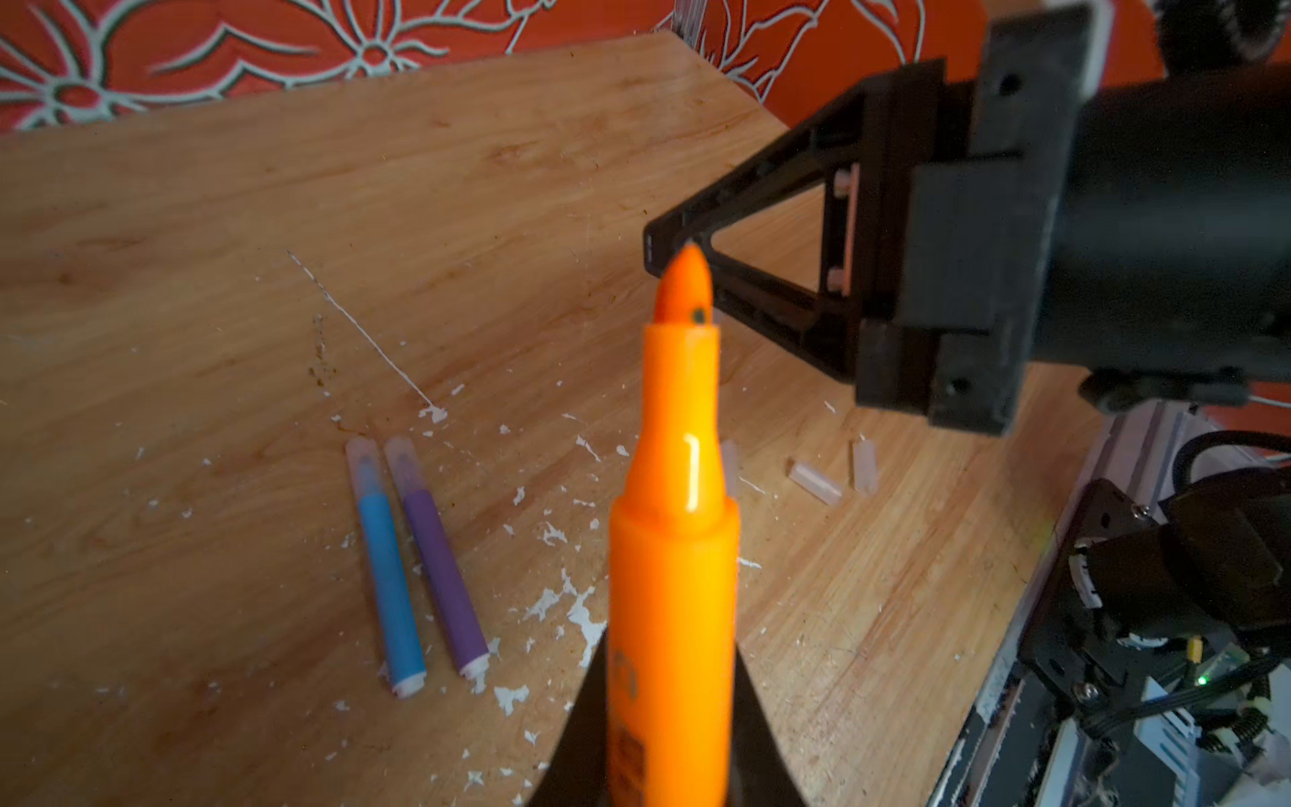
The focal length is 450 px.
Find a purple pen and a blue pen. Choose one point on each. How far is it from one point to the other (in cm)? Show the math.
Purple pen: at (450, 595), depth ≈ 24.0 cm
Blue pen: at (405, 662), depth ≈ 21.9 cm
Gap across the image ≈ 2.5 cm
Depth gap = 24.0 − 21.9 = 2.1 cm
Distance = √(gap across the image² + depth gap²) = √(2.5² + 2.1²) = 3.3 cm
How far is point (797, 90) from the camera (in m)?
0.649
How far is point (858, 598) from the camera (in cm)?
29.8
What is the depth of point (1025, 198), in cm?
7.3
